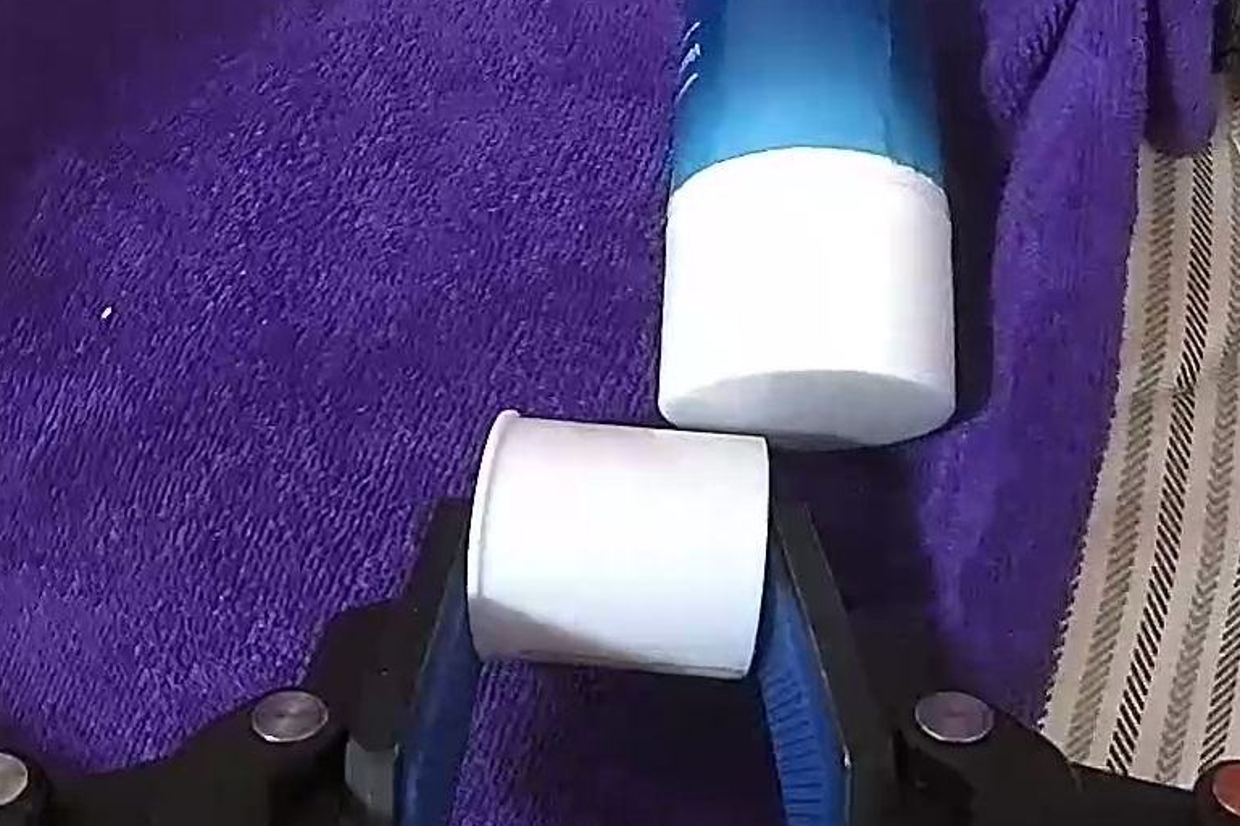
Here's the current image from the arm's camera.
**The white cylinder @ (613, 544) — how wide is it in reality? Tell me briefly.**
The white cylinder @ (613, 544) is roughly 1.2 inches across.

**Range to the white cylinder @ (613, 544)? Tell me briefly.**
In camera coordinates, the white cylinder @ (613, 544) has a depth of 3.9 inches.

